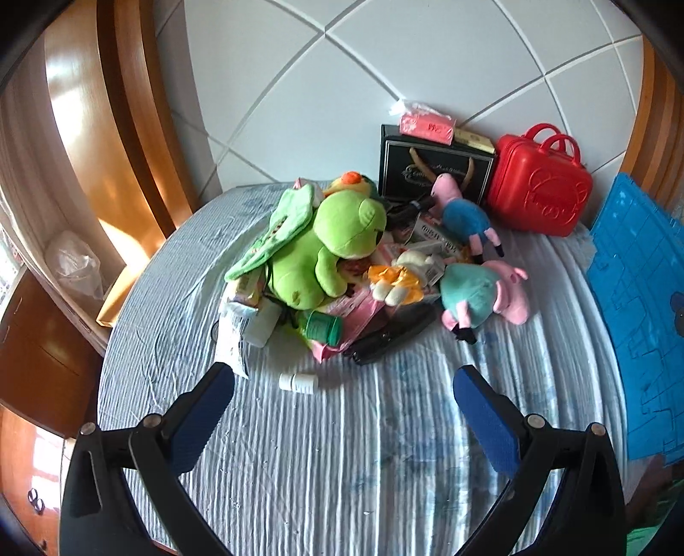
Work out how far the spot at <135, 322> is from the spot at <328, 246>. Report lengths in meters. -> They're about 0.439m apart.
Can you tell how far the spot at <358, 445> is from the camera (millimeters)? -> Somewhere near 304mm.
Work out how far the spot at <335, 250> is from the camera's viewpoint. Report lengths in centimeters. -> Depth: 34.8cm.
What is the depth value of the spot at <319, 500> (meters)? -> It's about 0.256m away.
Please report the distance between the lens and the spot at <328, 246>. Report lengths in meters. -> Estimated at 0.350m.
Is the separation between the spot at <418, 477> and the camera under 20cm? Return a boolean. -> False
